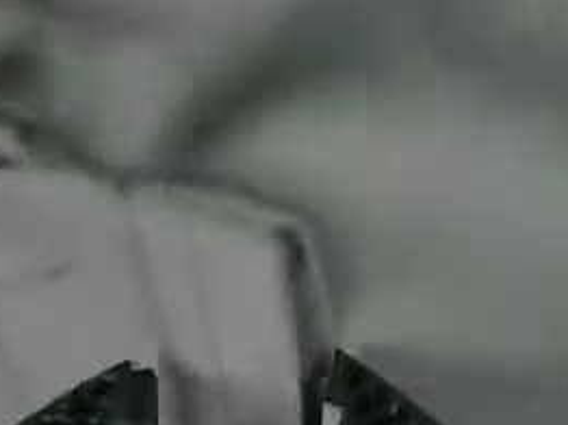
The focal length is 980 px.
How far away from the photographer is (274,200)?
0.434 ft

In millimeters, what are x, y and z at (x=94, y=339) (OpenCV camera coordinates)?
(-28, 18, 141)

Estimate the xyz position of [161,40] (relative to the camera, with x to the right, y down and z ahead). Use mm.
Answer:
(-15, -22, 124)

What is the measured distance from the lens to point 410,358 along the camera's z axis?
14.1 centimetres

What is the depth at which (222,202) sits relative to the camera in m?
0.132

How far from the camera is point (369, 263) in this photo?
13.5 centimetres

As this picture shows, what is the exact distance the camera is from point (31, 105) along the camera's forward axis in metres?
0.129

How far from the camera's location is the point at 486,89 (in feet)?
0.412

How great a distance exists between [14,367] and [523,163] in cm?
7.8

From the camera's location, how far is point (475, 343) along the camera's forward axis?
139mm

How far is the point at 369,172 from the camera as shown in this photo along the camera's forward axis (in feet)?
0.425

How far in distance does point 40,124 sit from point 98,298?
2.6 cm

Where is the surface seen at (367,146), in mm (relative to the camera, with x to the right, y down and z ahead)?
(11, -8, 128)

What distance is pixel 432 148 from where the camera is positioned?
0.420 feet

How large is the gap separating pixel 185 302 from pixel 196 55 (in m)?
0.035

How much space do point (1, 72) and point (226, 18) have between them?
0.100 feet

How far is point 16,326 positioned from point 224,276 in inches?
1.30
